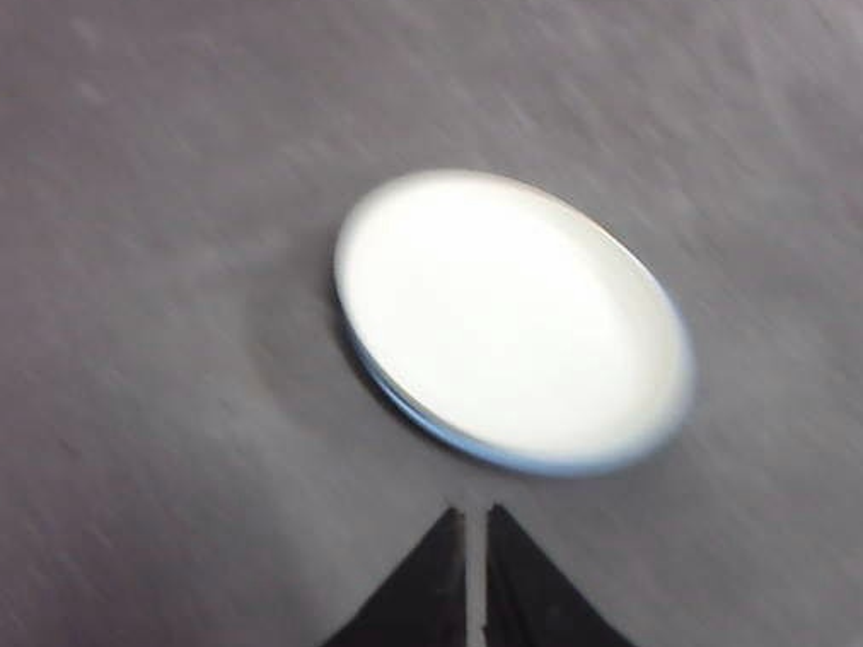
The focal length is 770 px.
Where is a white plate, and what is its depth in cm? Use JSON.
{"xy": [509, 318], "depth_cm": 47.6}
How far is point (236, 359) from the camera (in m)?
0.419
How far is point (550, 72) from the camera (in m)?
0.675
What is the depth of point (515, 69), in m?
0.667
